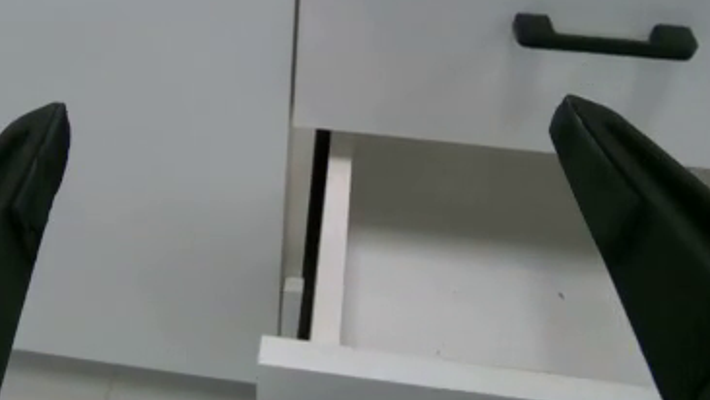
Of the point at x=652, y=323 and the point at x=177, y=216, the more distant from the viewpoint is the point at x=177, y=216.
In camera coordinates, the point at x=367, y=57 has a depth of 435 millimetres.
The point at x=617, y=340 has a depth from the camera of 609 millimetres.
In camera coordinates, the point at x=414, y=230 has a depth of 657 millimetres.
